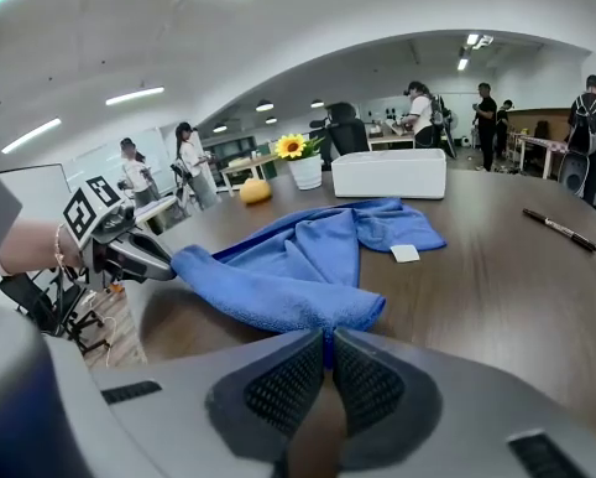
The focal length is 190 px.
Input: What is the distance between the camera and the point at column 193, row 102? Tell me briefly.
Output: Maybe 159.9 inches.
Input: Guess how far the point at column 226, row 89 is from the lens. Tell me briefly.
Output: 130.8 inches, roughly.
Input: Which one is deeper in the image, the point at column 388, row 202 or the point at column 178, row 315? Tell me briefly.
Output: The point at column 388, row 202 is the more distant one.
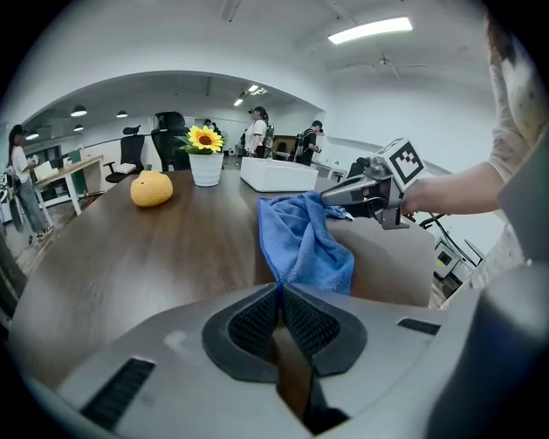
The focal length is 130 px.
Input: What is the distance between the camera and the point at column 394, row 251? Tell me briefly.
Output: Maybe 9.5 inches.
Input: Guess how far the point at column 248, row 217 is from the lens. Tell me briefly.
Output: 10.6 inches, roughly.
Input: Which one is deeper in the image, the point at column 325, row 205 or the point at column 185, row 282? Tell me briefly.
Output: The point at column 325, row 205 is the more distant one.
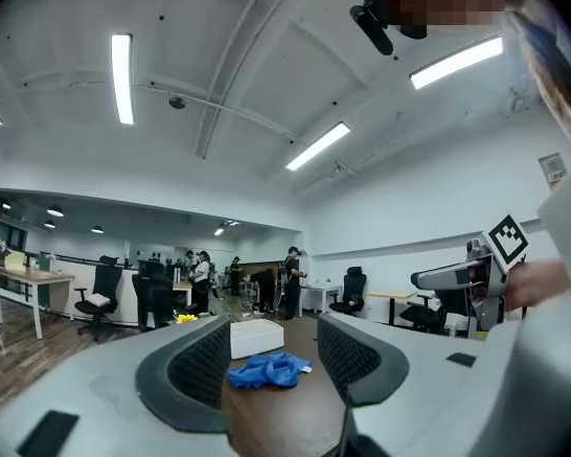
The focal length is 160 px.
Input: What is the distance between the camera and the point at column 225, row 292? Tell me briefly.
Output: Maybe 180.4 inches.
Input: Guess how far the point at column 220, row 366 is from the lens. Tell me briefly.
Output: 2.5 inches, roughly.
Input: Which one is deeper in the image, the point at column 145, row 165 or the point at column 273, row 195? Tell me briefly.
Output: The point at column 273, row 195 is the more distant one.
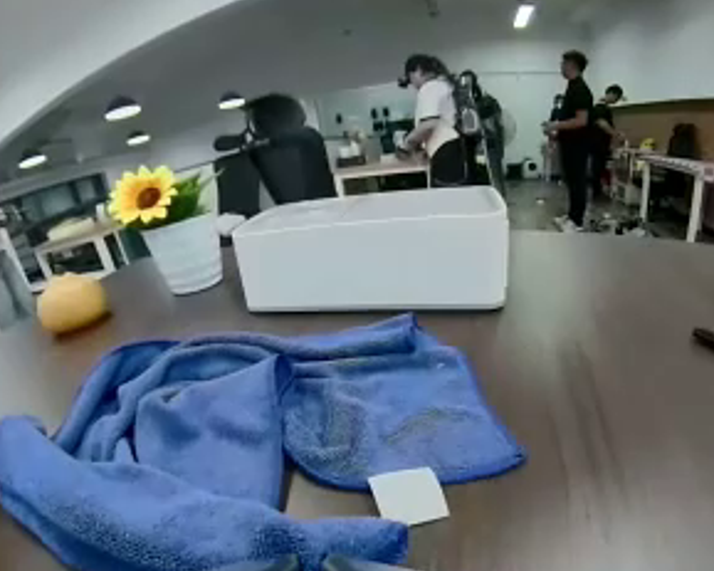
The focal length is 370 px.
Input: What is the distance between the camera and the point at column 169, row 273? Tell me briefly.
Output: Maybe 19.0 inches.
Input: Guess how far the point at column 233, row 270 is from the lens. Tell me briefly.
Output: 22.5 inches, roughly.
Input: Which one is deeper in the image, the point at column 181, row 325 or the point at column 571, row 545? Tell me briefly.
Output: The point at column 181, row 325 is the more distant one.
